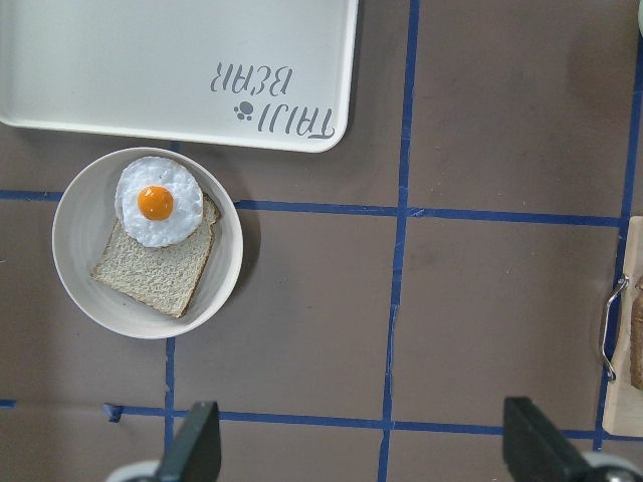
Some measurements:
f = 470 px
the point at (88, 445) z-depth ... 21.0 in
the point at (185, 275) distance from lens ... 19.4 in
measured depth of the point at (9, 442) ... 21.0 in
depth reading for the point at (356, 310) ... 20.1 in
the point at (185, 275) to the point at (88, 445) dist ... 9.3 in
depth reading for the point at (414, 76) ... 19.1 in
